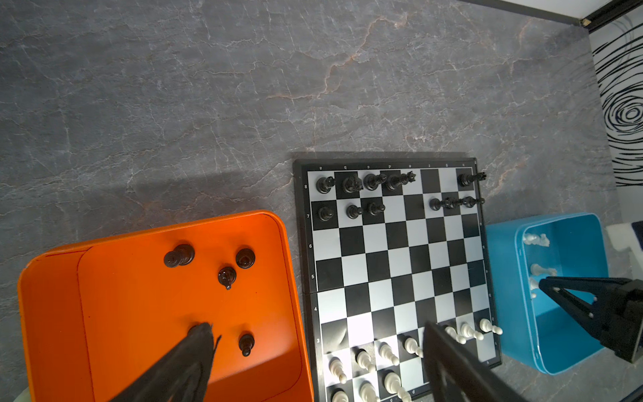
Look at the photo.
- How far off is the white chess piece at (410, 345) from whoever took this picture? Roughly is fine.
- About 11 in.
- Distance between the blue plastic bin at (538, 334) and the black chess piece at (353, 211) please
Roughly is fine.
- About 15 in.
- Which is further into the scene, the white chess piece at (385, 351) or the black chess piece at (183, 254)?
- The white chess piece.
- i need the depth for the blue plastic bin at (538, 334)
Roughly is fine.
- About 14 in.
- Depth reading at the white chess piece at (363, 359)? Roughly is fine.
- About 10 in.
